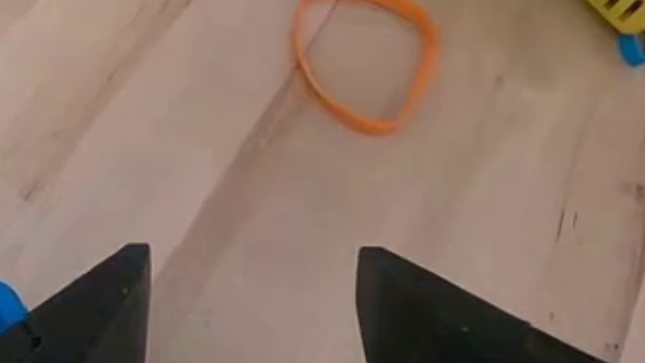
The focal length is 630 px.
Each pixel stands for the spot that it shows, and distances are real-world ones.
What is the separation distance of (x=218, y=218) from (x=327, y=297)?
0.043m

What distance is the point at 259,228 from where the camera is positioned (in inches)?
8.05

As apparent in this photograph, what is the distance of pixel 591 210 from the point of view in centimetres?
24.0

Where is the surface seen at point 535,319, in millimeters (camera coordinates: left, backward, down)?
(-67, -219, 44)

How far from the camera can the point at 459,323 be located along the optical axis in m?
0.079

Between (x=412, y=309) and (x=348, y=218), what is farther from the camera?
(x=348, y=218)

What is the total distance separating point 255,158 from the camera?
0.213m

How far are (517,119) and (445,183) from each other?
4.1 cm

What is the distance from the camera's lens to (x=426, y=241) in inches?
8.62

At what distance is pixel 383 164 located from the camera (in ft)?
0.740

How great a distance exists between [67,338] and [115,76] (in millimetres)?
161

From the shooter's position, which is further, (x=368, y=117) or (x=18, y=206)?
(x=368, y=117)

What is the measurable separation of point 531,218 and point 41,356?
198 mm

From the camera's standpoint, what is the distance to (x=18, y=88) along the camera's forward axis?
19.9 centimetres

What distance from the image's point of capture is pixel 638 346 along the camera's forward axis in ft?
0.739

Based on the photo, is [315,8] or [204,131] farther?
[315,8]

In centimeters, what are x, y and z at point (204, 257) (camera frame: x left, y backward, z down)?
(3.7, -19.6, 2.4)

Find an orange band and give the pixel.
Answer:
(366, 53)
